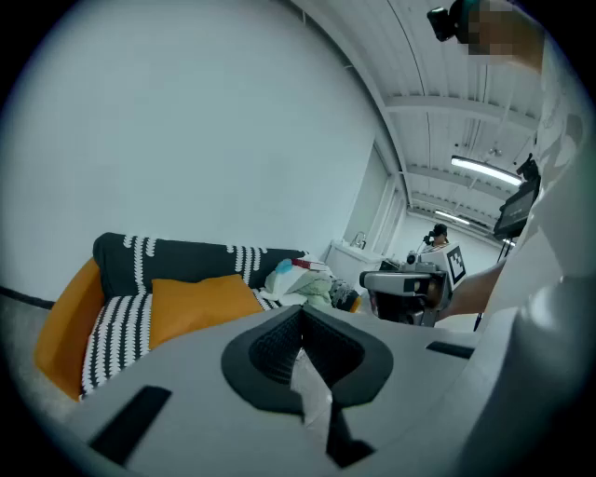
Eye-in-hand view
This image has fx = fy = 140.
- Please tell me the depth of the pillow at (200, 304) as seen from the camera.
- 48.9 centimetres
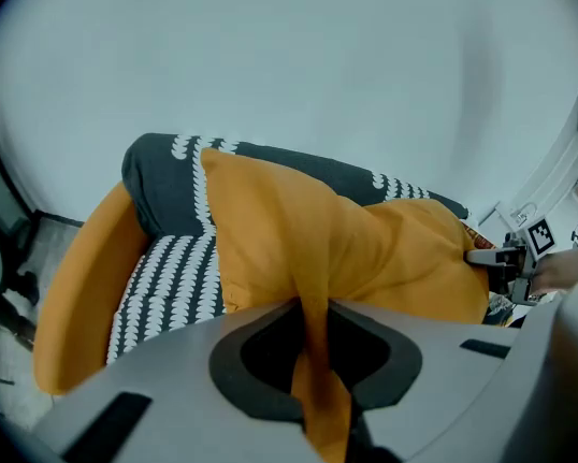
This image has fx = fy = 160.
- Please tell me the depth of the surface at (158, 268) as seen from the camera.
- 40.2 centimetres
